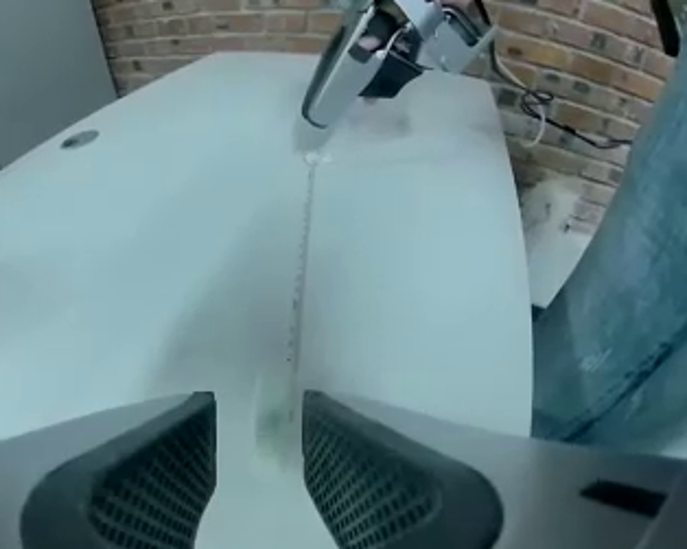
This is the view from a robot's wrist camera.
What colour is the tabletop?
The tabletop is white.
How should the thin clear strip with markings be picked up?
Gently, without bending it.
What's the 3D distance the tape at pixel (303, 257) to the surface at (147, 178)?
roughly 19.4 cm
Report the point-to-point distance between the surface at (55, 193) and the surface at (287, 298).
roughly 28.8 cm
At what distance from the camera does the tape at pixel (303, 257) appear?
roughly 23.9 cm
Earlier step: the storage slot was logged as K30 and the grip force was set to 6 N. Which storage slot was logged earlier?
Slot K30
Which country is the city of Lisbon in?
Lisbon is in Portugal.
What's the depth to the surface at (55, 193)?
roughly 26.0 cm
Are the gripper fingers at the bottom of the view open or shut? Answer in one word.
Open
